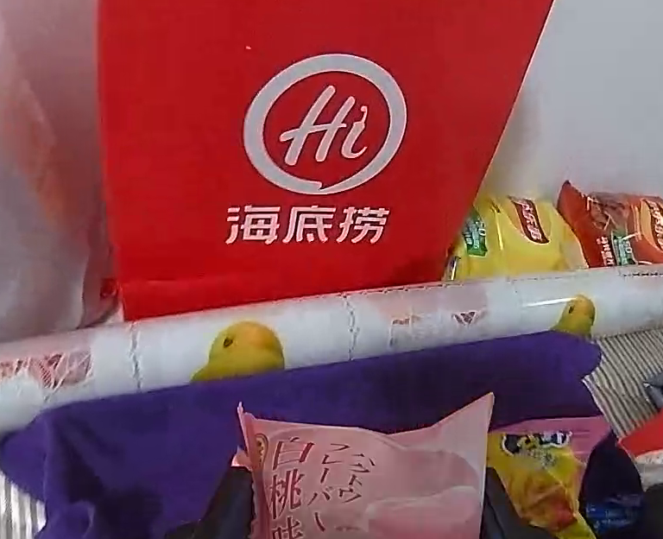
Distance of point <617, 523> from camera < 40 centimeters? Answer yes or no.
yes
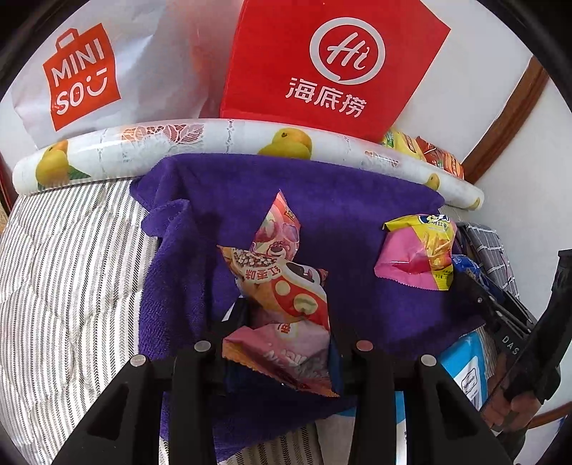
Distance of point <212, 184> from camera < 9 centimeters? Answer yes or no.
no
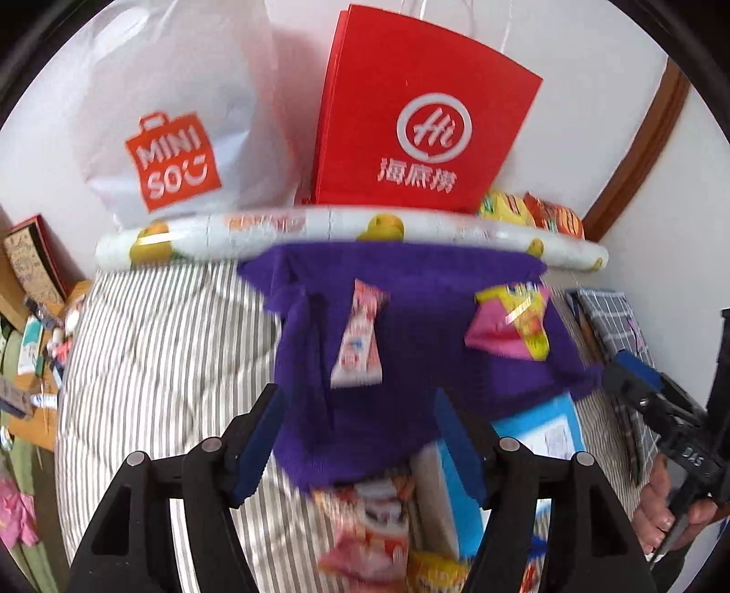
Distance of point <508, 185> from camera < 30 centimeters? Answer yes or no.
no
